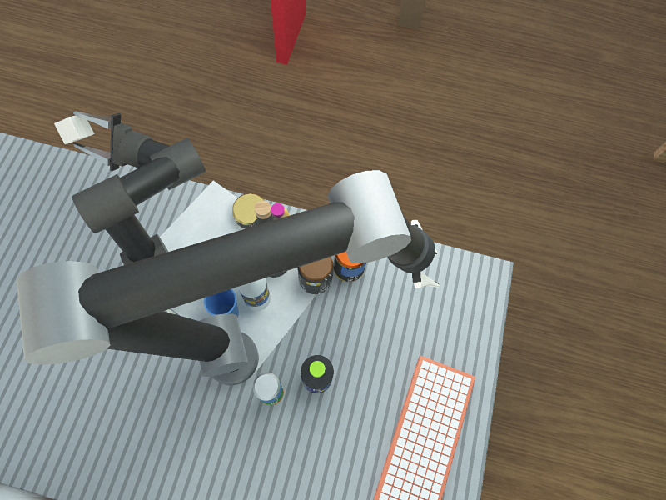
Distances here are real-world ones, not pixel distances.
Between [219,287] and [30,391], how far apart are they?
74.6 cm

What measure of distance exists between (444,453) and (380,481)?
14.7cm

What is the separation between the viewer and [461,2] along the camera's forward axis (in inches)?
95.72

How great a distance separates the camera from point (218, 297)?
1.129m

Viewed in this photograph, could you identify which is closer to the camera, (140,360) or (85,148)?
(85,148)

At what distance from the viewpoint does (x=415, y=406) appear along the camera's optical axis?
3.618 feet

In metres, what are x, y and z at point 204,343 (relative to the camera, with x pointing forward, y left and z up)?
(0.859, 0.215, -0.157)

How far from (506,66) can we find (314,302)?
5.503ft

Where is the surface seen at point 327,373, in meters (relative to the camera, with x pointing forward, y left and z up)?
(1.025, 0.011, -0.247)

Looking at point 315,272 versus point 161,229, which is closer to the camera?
point 315,272

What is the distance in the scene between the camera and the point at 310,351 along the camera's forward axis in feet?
3.786

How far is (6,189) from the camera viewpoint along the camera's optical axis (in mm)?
1270

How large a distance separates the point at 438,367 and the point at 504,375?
797 millimetres

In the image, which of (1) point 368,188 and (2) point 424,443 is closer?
(1) point 368,188

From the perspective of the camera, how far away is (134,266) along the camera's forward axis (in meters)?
0.607

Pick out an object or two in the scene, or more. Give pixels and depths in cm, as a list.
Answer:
- bottle [316,373]: 99.8 cm
- cup [221,303]: 116.6 cm
- jar [316,276]: 110.0 cm
- can [268,388]: 99.2 cm

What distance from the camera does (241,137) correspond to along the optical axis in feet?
6.983

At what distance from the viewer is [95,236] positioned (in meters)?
1.234
